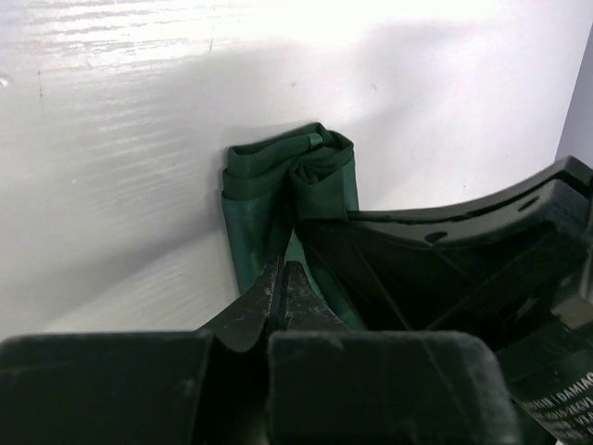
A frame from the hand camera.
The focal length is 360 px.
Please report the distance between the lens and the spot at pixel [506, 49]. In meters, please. 0.312 m
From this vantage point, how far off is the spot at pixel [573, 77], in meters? 0.465 m
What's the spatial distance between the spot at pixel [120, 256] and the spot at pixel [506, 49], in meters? 0.345 m
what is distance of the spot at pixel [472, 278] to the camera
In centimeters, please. 12.1 cm
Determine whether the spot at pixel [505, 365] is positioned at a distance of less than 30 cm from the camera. Yes
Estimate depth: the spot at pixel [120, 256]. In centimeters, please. 14.4 cm
